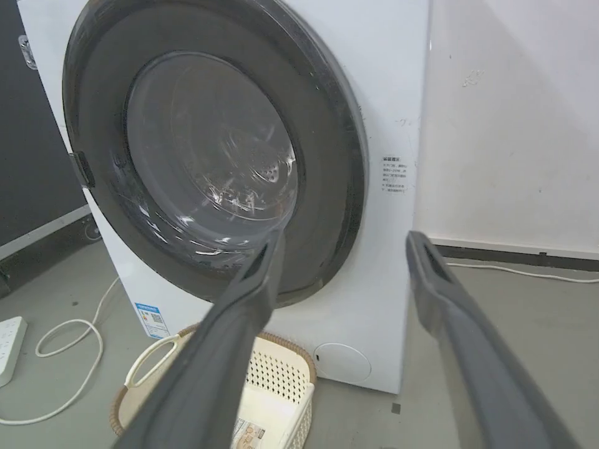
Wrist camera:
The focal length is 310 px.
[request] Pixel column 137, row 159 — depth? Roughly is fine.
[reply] About 0.55m
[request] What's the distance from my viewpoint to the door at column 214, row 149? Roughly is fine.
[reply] About 0.51m
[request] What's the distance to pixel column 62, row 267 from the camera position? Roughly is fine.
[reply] About 1.23m
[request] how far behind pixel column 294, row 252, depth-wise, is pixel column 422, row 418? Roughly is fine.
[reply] About 0.11m
